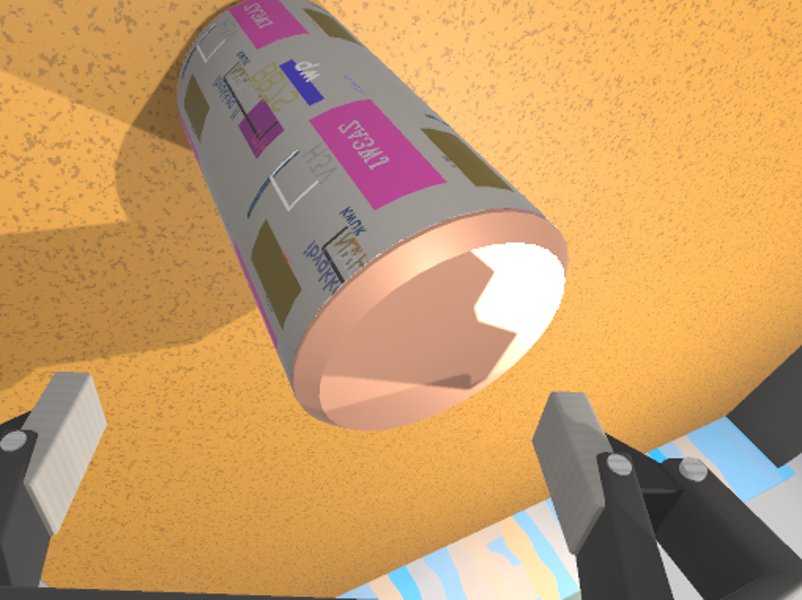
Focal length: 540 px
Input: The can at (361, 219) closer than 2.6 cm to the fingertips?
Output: nope
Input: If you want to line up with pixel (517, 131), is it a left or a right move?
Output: right
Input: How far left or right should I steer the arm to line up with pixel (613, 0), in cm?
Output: right by 11.7 cm
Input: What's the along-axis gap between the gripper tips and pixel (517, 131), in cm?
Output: 16.2 cm
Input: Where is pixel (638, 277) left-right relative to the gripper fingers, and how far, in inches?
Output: right by 9.3 in
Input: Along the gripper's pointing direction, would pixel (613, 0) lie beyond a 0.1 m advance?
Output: yep
